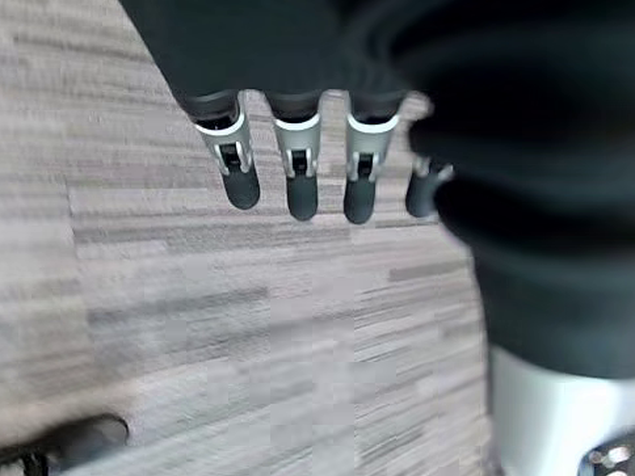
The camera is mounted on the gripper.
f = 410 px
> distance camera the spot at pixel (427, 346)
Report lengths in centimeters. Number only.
97.3
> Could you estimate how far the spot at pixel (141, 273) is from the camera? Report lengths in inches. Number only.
25.7
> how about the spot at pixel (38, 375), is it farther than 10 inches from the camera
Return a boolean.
True
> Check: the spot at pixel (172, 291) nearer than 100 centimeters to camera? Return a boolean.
True
